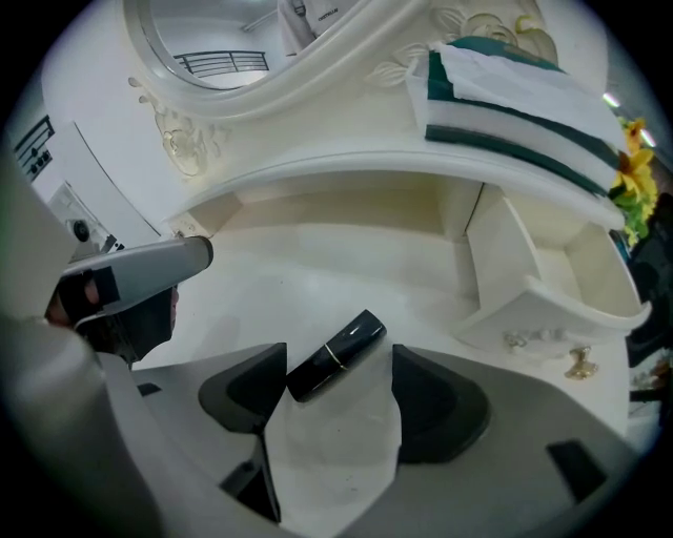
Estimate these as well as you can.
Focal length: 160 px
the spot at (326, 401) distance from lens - 94 mm
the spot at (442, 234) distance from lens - 145 mm
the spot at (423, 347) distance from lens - 100 mm
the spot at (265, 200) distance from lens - 284 mm
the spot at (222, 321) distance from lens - 153 mm
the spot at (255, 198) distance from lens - 288 mm
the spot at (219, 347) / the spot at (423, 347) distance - 193 mm
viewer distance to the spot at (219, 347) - 136 mm
